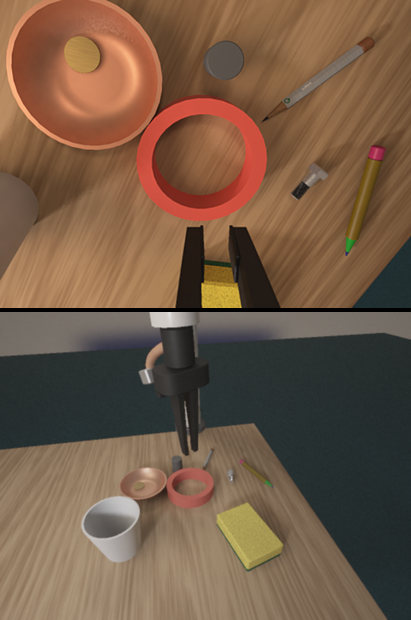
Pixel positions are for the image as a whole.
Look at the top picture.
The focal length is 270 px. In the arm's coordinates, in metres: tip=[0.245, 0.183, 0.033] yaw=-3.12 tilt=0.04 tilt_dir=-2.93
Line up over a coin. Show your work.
Coin: at (82, 54)
Going straight down, the gripper lands at: (202, 162)
Gap right in the image ~ -0.086 m
Gap up in the image ~ 0.084 m
Image right, in the arm's axes = (cos(yaw), sin(yaw)) = (cos(-3.12), sin(-3.12)) = (-1.000, -0.022)
Image up, in the arm's axes = (-sin(yaw), cos(yaw)) = (0.022, -1.000)
Move = gap right * image right + gap up * image up = -0.086 * (-1.000, -0.022) + 0.084 * (0.022, -1.000) = (0.088, -0.082) m
New position = tip + move = (0.245, 0.183) + (0.088, -0.082) = (0.333, 0.101) m
Length of the move = sqrt(0.088**2 + (-0.082)**2) = 0.120 m
Lined up to begin with (within 0.02 m)? 0.120 >= 0.02, so no
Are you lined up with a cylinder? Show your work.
Cylinder: at (223, 60)
Going straight down, the gripper lands at: (202, 162)
Gap right in the image ~ 0.010 m
Gap up in the image ~ 0.081 m
Image right, in the arm's axes = (cos(yaw), sin(yaw)) = (cos(-3.12), sin(-3.12)) = (-1.000, -0.022)
Image up, in the arm's axes = (-sin(yaw), cos(yaw)) = (0.022, -1.000)
Move = gap right * image right + gap up * image up = 0.010 * (-1.000, -0.022) + 0.081 * (0.022, -1.000) = (-0.008, -0.081) m
New position = tip + move = (0.245, 0.183) + (-0.008, -0.081) = (0.237, 0.102) m
Length of the move = sqrt((-0.008)**2 + (-0.081)**2) = 0.081 m
Lined up (within 0.02 m)? 0.081 >= 0.02, so no
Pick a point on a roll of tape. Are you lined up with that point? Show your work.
Roll of tape: at (214, 200)
Going straight down, the gripper lands at: (202, 162)
Gap right in the image ~ 0.009 m
Gap up in the image ~ -0.029 m
Image right, in the arm's axes = (cos(yaw), sin(yaw)) = (cos(-3.12), sin(-3.12)) = (-1.000, -0.022)
Image up, in the arm's axes = (-sin(yaw), cos(yaw)) = (0.022, -1.000)
Move = gap right * image right + gap up * image up = 0.009 * (-1.000, -0.022) + (-0.029) * (0.022, -1.000) = (-0.010, 0.029) m
New position = tip + move = (0.245, 0.183) + (-0.010, 0.029) = (0.235, 0.212) m
Length of the move = sqrt((-0.010)**2 + 0.029**2) = 0.031 m
Lined up (within 0.02 m)? 0.031 >= 0.02, so no
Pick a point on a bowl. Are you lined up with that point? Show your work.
Bowl: at (76, 95)
Going straight down, the gripper lands at: (202, 162)
Gap right in the image ~ -0.095 m
Gap up in the image ~ 0.055 m
Image right, in the arm's axes = (cos(yaw), sin(yaw)) = (cos(-3.12), sin(-3.12)) = (-1.000, -0.022)
Image up, in the arm's axes = (-sin(yaw), cos(yaw)) = (0.022, -1.000)
Move = gap right * image right + gap up * image up = -0.095 * (-1.000, -0.022) + 0.055 * (0.022, -1.000) = (0.096, -0.053) m
New position = tip + move = (0.245, 0.183) + (0.096, -0.053) = (0.341, 0.130) m
Length of the move = sqrt(0.096**2 + (-0.053)**2) = 0.110 m
Lined up (within 0.02 m)? 0.110 >= 0.02, so no
